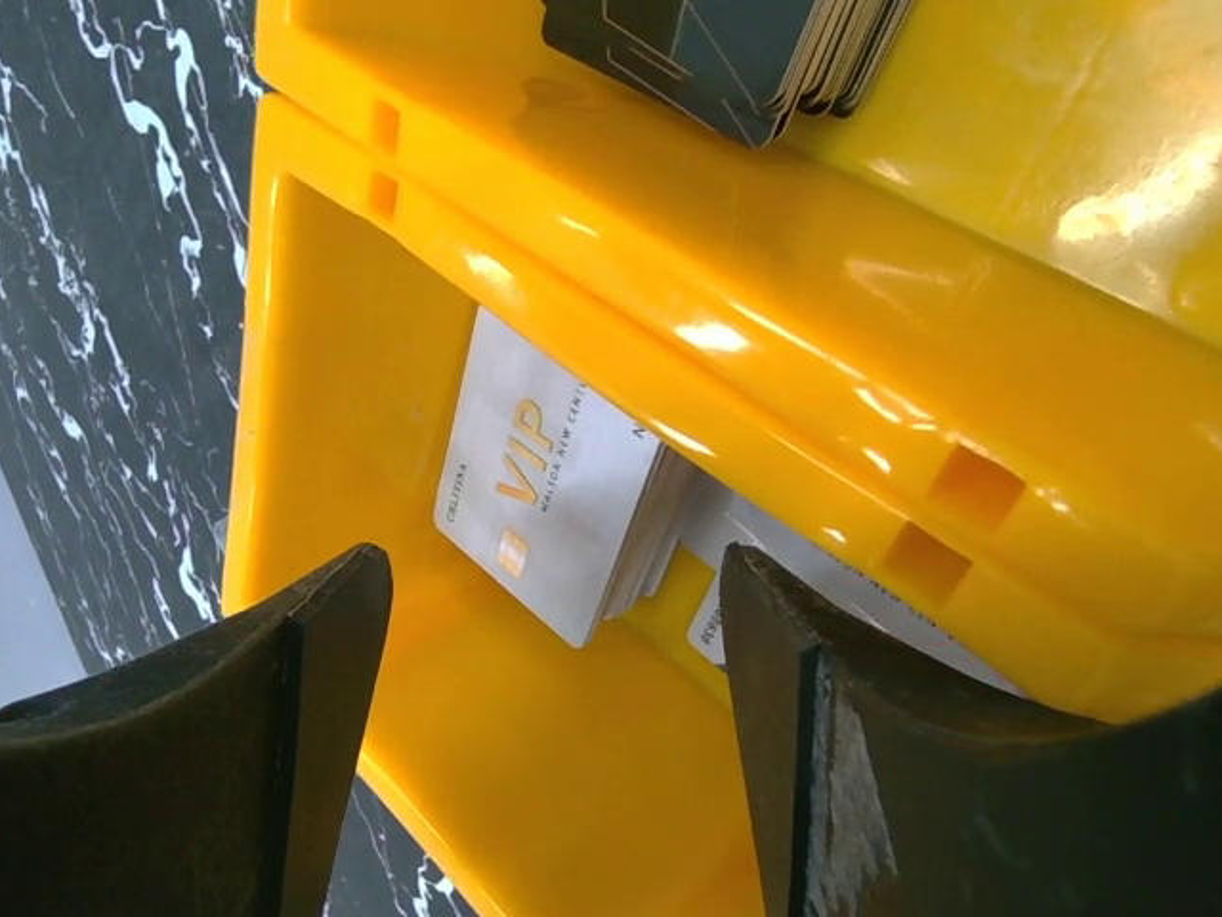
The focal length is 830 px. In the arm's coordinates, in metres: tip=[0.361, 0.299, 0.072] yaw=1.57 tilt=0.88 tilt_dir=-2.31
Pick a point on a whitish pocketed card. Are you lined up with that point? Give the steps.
Whitish pocketed card: pixel (548, 457)
Going straight down, the gripper lands at: (647, 519)
Offset right in the image: about -0.023 m
Offset up in the image: about 0.010 m
Image right, in the arm's axes = (cos(yaw), sin(yaw)) = (cos(1.57), sin(1.57)) = (0.001, 1.000)
Image up, in the arm's axes = (-sin(yaw), cos(yaw)) = (-1.000, 0.001)
Move = offset right * image right + offset up * image up = -0.023 * (0.001, 1.000) + 0.010 * (-1.000, 0.001) = (-0.010, -0.023) m
New position = tip + move = (0.361, 0.299) + (-0.010, -0.023) = (0.351, 0.276) m
Distance to move = sqrt((-0.010)^2 + (-0.023)^2) = 0.025 m
Lined up (within 0.02 m)? 0.025 >= 0.02, so no
